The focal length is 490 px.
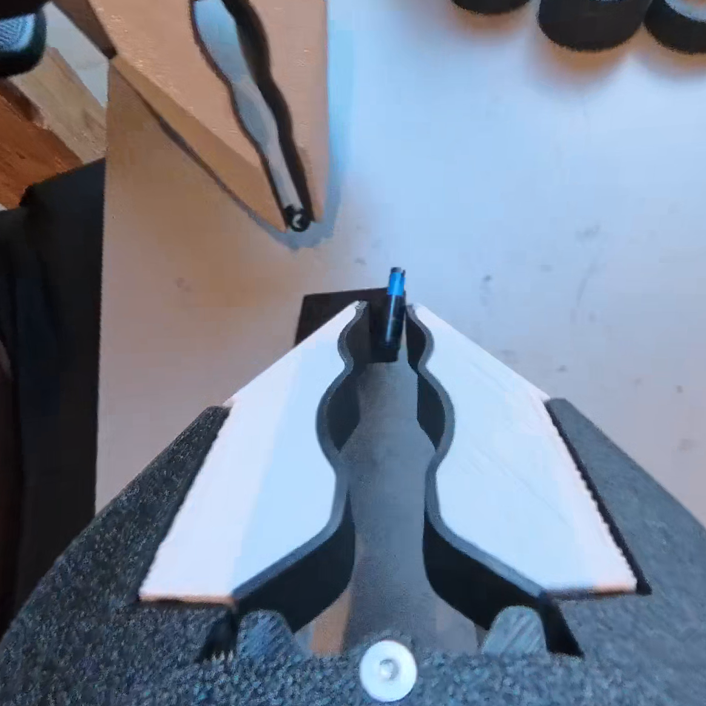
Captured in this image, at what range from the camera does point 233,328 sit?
18.4 cm

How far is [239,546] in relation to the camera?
7.0 cm

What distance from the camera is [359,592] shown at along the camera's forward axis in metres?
0.145

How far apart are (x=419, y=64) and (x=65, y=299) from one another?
0.798 feet

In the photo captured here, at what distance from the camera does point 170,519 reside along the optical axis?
74 millimetres

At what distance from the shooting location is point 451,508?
73 mm

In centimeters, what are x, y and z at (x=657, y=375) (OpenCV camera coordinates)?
(9.9, 0.7, 15.0)

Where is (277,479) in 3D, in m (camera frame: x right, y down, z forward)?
(-0.012, 0.021, 0.080)

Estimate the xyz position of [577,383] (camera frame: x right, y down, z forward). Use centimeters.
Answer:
(7.4, 1.0, 15.4)

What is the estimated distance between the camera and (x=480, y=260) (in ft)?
0.576

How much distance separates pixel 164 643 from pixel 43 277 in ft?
1.062

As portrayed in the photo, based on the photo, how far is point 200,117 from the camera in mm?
144

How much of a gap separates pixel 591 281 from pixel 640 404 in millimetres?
46

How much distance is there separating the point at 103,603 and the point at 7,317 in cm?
31.2

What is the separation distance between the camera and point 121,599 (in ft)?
0.212

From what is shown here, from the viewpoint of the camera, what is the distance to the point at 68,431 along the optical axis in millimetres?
273
